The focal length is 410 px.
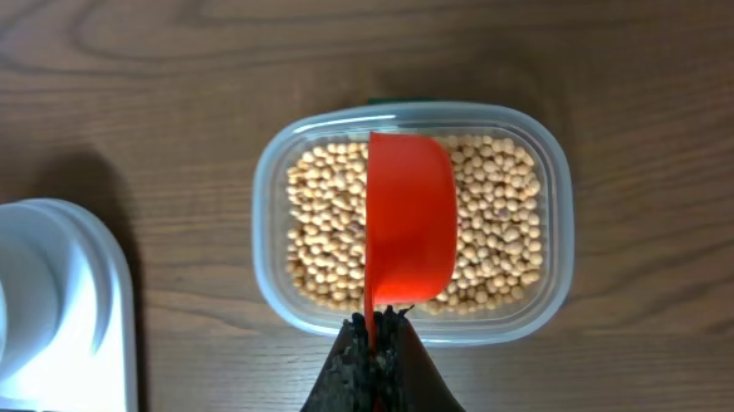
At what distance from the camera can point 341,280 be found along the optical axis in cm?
22.5

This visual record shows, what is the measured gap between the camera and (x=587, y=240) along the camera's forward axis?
25.4 centimetres

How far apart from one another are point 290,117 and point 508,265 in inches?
7.04

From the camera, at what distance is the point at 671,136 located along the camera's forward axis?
0.246 meters

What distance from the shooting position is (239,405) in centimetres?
29.8

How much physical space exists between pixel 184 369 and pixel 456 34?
1.027 ft

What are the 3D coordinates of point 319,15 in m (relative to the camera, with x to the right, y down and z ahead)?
(-0.034, -0.136, 0.290)

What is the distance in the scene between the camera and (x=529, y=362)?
0.260 metres

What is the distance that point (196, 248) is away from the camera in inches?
12.07

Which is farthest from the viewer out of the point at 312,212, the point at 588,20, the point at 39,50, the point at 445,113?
the point at 39,50

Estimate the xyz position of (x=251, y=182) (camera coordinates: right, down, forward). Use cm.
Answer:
(-8.4, -1.7, 29.9)

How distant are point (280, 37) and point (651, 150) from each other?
0.257 metres

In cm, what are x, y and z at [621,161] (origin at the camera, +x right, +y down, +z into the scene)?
(15.8, -2.8, 25.2)

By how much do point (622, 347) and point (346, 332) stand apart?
9.22 inches

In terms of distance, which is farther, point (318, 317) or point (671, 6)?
point (671, 6)

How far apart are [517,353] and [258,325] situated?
0.179m

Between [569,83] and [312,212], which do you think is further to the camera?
[569,83]

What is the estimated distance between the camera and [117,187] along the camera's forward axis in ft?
1.052

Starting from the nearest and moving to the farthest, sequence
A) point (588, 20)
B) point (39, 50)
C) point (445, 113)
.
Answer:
point (445, 113) → point (588, 20) → point (39, 50)

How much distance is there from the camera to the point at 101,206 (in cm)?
32.3

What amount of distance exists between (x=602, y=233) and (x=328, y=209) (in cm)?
17.0

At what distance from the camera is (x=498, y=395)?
263 millimetres

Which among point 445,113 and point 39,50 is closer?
point 445,113
